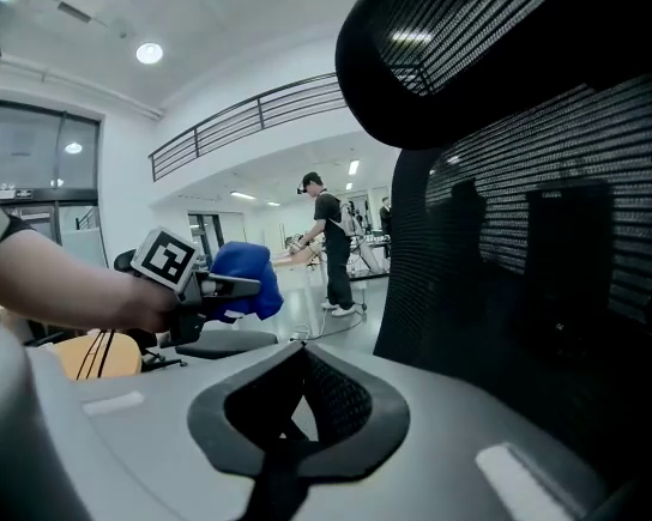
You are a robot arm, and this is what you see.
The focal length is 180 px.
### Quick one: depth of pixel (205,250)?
roughly 15.9 feet

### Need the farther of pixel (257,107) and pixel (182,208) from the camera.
pixel (182,208)

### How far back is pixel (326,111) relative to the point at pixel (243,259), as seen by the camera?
roughly 7.0 feet

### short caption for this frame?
Gripper view of a bright lab with office chair

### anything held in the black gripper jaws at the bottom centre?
No, they look empty

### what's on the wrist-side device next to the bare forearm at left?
A black and white square marker

